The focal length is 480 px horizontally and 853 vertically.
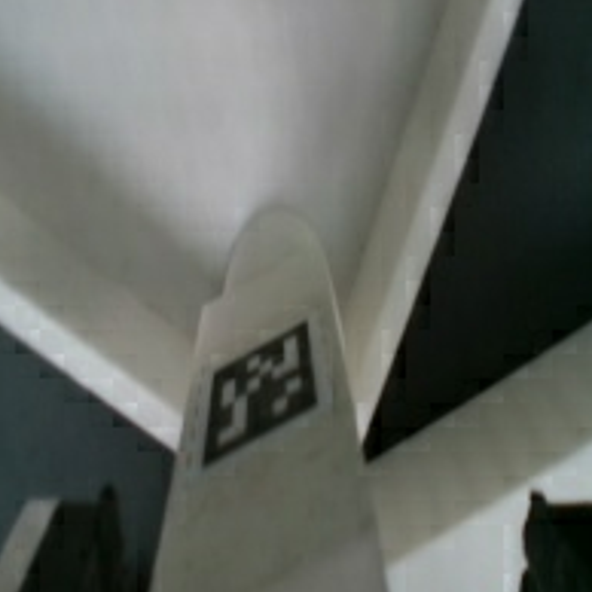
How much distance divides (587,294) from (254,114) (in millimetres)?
108

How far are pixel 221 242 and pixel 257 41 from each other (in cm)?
3.5

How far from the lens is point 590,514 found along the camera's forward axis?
0.255ft

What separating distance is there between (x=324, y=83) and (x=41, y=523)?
3.69 inches

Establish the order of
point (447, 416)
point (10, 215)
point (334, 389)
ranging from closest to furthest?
point (334, 389)
point (10, 215)
point (447, 416)

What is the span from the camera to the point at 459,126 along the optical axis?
11.2 cm

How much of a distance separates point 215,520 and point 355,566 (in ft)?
0.069

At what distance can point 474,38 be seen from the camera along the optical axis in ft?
0.361

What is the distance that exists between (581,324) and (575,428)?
2.9 cm

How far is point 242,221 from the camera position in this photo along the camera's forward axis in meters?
0.143

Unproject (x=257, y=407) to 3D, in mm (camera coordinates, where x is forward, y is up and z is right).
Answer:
(82, -11, -6)

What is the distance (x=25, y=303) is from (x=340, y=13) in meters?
0.091

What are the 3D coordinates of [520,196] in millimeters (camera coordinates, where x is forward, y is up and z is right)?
(146, 17, 67)

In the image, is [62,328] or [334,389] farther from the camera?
[62,328]

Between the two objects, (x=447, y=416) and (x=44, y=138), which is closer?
(x=44, y=138)

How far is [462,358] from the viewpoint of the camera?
15.6cm

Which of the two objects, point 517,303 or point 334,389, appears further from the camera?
point 517,303

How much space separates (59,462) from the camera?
0.159 meters

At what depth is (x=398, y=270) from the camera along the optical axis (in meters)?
0.121

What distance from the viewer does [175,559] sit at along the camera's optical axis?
0.066m

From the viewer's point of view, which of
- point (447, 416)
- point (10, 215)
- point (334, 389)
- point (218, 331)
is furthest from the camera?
point (447, 416)

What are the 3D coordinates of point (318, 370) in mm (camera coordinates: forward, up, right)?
(82, -7, 4)

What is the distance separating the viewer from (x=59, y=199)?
0.456ft
